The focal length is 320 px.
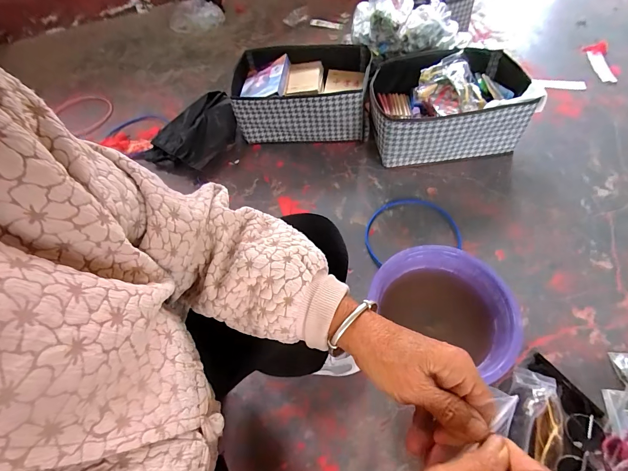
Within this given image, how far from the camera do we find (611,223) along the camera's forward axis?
0.863m

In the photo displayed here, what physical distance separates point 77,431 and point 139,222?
0.464 ft

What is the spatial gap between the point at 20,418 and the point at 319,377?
0.621 m

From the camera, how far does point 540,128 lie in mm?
1052

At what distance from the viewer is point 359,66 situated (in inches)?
42.89

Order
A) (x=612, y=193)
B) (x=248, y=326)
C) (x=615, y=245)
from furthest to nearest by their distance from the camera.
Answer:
(x=612, y=193) → (x=615, y=245) → (x=248, y=326)

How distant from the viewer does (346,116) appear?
3.305 feet

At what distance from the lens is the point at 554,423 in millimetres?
594

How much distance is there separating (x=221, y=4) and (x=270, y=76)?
83.7cm

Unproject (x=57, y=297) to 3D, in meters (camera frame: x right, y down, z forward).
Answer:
(-0.119, 0.029, 0.147)

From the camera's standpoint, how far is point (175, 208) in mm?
259

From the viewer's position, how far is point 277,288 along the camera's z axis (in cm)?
26.7

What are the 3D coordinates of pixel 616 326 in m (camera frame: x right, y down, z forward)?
(0.673, 0.201, 0.705)

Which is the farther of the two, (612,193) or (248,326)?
(612,193)

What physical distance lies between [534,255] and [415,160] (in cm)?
42.3

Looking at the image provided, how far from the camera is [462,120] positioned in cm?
88.5

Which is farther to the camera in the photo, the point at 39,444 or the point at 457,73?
the point at 457,73

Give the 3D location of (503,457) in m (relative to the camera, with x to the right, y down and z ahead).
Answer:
(0.117, 0.137, 0.196)

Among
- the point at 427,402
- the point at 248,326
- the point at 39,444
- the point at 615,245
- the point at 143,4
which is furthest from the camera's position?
the point at 143,4

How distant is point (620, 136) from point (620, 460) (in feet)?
3.239

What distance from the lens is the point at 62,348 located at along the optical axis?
0.468 ft

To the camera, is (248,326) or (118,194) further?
(248,326)

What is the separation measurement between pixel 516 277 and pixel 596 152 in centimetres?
58.2
